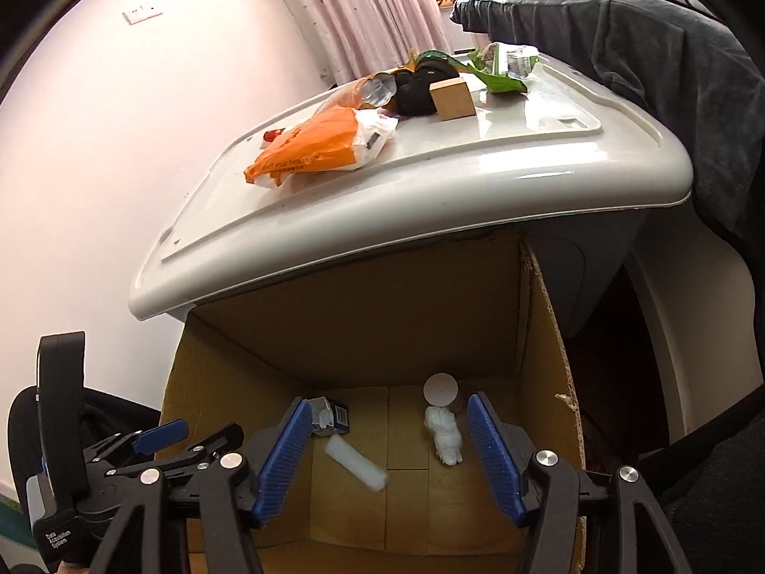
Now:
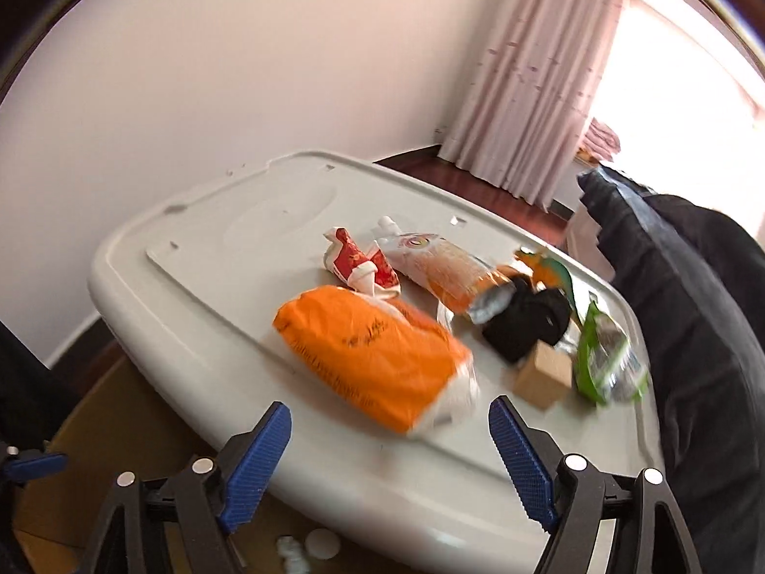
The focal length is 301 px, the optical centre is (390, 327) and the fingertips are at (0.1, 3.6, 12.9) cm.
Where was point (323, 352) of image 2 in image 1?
[275, 158]
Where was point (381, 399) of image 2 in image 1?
[321, 150]
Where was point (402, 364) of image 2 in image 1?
[321, 127]
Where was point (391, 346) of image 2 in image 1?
[308, 127]
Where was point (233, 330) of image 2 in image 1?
[236, 222]
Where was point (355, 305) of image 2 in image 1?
[282, 136]
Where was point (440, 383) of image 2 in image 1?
[352, 121]
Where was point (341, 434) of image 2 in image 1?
[325, 199]
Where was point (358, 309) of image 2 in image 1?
[284, 134]
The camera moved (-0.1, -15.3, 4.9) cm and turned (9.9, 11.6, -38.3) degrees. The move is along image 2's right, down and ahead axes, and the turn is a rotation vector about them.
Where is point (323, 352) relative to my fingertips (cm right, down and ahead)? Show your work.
In image 1: (275, 158)
Lens distortion: too large to triangulate
Depth by eye ≈ 15.6 cm
Right of the camera = (x − centre x) × depth / focal length = (323 − 390) × 15.6 / 301 = -3.5 cm
Down from the camera = (y − centre y) × depth / focal length = (352 − 327) × 15.6 / 301 = 1.3 cm
Offset = (right, down, depth) − fingertips = (-3.5, 1.3, 15.6) − (0.1, 3.6, 12.9) = (-3.6, -2.3, 2.7) cm
Between the fingers? no
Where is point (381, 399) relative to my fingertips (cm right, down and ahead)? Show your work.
In image 1: (321, 150)
Lens distortion: too large to triangulate
Depth by eye ≈ 15.6 cm
Right of the camera = (x − centre x) × depth / focal length = (381 − 390) × 15.6 / 301 = -0.5 cm
Down from the camera = (y − centre y) × depth / focal length = (399 − 327) × 15.6 / 301 = 3.7 cm
Offset = (right, down, depth) − fingertips = (-0.5, 3.7, 15.6) − (0.1, 3.6, 12.9) = (-0.6, 0.1, 2.7) cm
Between the fingers? no
